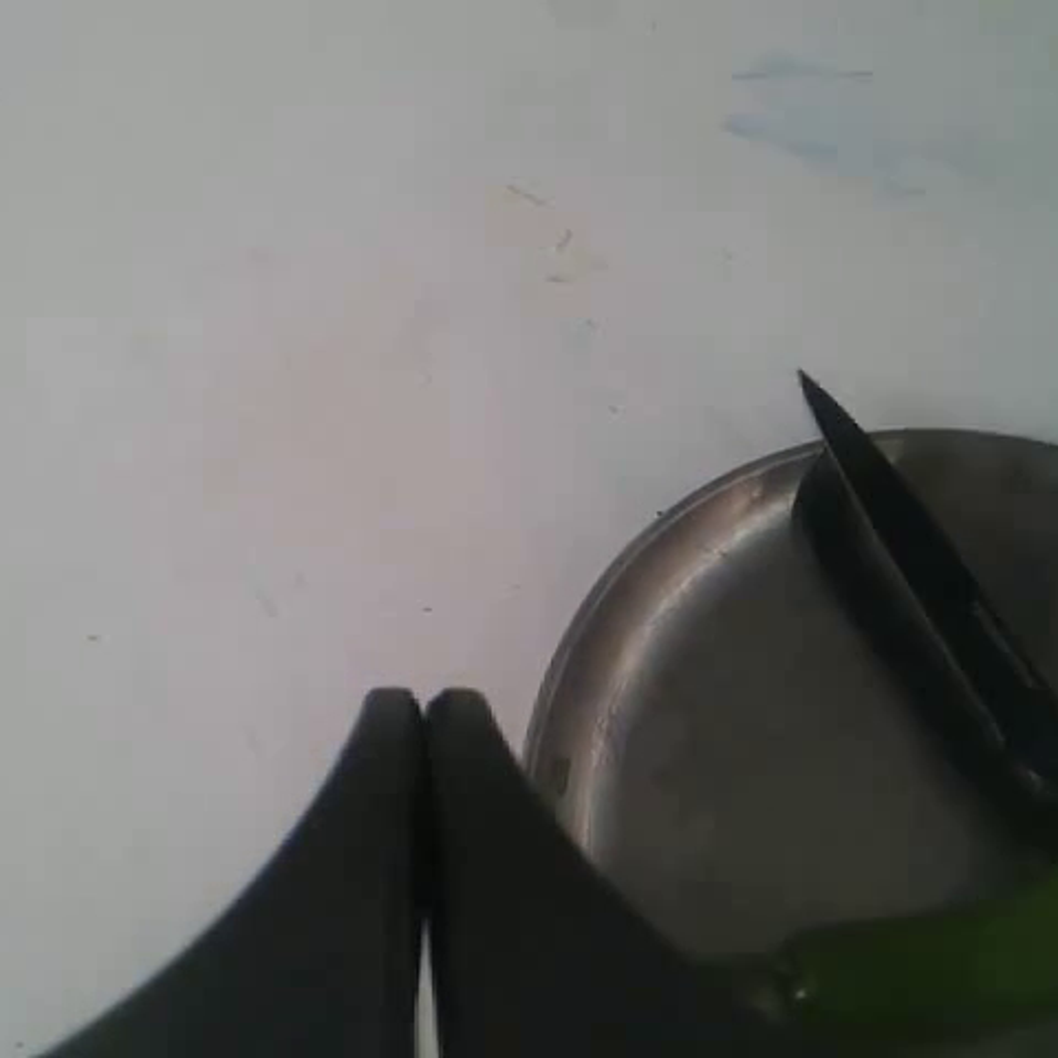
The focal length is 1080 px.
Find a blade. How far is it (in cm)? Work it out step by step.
Position in the image: (891, 563)
Edge pixels: (887, 662), (982, 595)
Apparent size = √((982 - 887)² + (662 - 595)²) = 116 px
Actual size ≈ 3.1 cm
Distance from the camera = focal length · actual size / apparent size = 1080 · 3.1 / 116 = 28.9 cm
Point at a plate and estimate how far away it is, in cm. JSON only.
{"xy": [730, 754], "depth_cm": 27.5}
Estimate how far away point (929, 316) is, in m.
0.35
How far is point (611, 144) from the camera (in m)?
0.40
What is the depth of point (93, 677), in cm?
28.3
